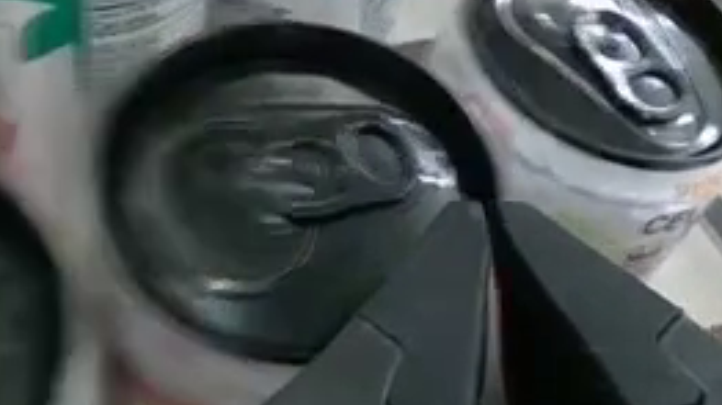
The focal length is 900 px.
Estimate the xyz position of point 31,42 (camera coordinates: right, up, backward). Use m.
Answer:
(-0.063, 0.031, -0.173)

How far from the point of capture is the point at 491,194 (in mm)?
134

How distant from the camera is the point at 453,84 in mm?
141

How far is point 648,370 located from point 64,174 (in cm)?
16.4

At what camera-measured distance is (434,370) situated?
0.221 feet

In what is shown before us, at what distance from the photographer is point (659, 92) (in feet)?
0.464

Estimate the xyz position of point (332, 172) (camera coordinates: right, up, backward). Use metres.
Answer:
(-0.004, 0.005, -0.129)

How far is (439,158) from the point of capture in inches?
5.27

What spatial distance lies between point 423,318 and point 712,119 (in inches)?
3.38

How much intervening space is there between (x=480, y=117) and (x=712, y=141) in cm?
3.7

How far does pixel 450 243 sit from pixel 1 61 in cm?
12.2

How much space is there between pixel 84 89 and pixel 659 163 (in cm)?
11.5

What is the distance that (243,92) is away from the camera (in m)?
0.136

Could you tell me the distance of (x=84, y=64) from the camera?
17.9 cm

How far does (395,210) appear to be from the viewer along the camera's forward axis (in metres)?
0.127

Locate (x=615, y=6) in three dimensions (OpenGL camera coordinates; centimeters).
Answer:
(4.4, 3.4, -15.1)

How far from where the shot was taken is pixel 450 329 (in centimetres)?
7.4
